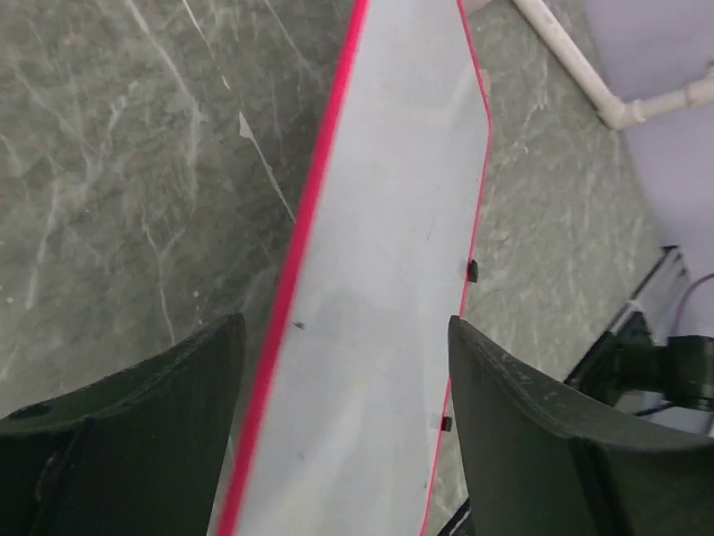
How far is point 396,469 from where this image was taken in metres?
0.338

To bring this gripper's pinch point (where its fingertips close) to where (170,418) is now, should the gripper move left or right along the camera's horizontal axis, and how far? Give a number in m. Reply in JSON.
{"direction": "left", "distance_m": 0.033}

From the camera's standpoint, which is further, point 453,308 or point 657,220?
point 657,220

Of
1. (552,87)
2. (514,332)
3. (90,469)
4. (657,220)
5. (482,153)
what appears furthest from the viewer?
(657,220)

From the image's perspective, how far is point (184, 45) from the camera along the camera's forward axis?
36.3 cm

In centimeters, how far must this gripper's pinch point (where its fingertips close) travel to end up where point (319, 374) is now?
8.1

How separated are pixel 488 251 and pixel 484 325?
0.271ft

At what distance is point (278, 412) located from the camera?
19.3 cm

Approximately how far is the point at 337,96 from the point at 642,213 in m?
0.715

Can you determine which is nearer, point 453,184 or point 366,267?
point 366,267

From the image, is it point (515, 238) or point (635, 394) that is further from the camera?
point (635, 394)

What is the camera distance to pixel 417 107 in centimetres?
30.3

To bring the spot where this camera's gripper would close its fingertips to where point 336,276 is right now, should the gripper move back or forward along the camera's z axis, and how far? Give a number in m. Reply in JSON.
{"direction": "forward", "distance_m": 0.077}

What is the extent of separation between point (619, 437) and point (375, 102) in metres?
0.214

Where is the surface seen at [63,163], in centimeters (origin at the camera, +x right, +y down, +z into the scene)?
(-19.0, -6.7, 31.2)

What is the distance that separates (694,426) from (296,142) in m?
0.763

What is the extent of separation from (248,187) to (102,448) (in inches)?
12.99

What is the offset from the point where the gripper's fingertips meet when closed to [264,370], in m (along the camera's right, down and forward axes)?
(-0.032, 0.021, 0.038)

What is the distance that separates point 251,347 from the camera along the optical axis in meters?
0.375

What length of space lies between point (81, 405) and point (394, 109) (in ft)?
0.752

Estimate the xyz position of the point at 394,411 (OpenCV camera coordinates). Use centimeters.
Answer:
(2.5, 9.5, 31.9)

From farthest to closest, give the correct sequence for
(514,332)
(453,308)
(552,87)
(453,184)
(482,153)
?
(552,87) > (514,332) > (482,153) > (453,308) > (453,184)

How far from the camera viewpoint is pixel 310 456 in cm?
22.2

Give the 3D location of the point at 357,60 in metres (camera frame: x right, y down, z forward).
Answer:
(0.000, -0.097, 0.225)

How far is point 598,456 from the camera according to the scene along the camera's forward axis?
53 mm

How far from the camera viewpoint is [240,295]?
372mm

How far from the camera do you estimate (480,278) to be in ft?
1.731
